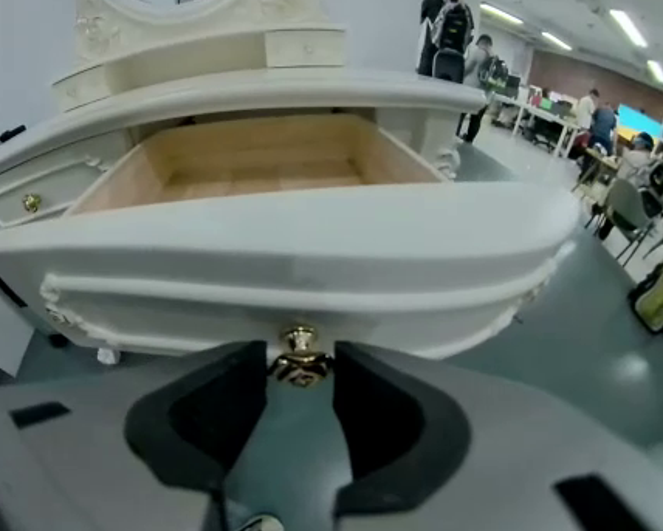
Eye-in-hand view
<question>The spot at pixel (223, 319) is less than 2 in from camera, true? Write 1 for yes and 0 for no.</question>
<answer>0</answer>
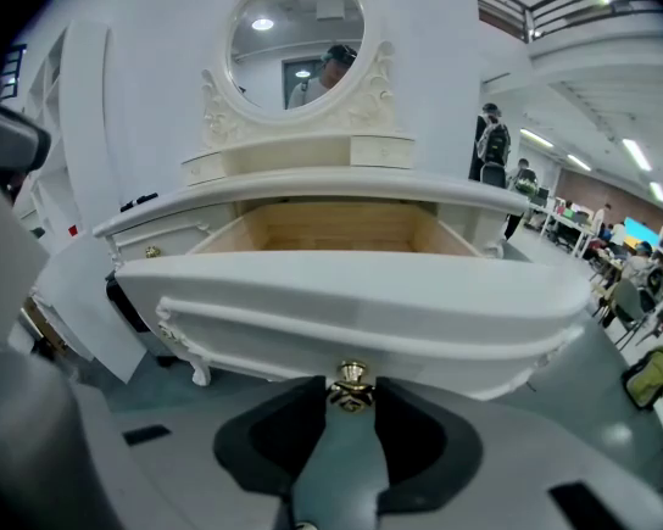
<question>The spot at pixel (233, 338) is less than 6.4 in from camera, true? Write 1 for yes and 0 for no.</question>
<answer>1</answer>
